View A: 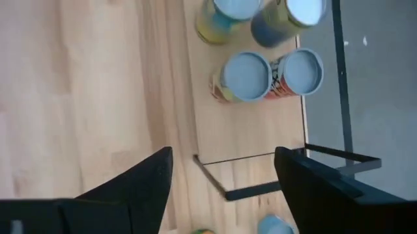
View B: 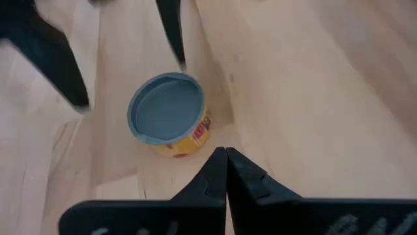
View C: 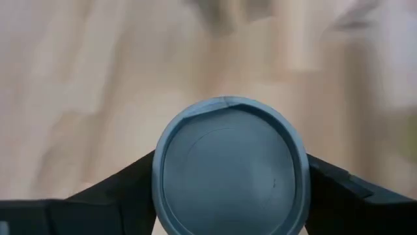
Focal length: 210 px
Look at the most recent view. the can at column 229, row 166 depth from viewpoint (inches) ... 3
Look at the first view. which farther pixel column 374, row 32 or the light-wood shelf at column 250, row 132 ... pixel column 374, row 32
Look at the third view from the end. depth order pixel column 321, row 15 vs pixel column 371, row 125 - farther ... pixel column 371, row 125
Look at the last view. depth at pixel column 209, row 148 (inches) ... 3
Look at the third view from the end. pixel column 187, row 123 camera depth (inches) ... 15
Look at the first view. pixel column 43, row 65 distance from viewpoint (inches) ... 13
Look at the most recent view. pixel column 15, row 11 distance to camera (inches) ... 11
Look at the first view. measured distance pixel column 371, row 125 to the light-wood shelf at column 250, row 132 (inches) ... 65
